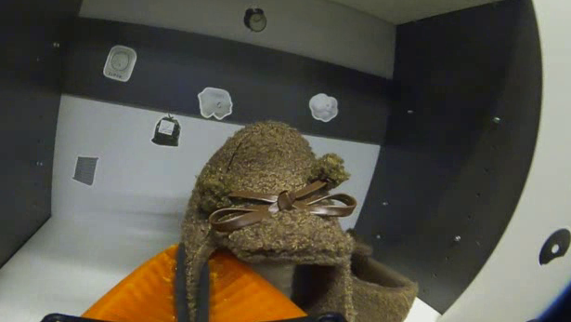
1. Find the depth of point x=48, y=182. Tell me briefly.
I'd estimate 30.1 cm.
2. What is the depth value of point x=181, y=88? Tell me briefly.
Approximately 34.1 cm.
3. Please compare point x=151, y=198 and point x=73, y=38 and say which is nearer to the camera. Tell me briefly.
Pretty sure it's point x=73, y=38.
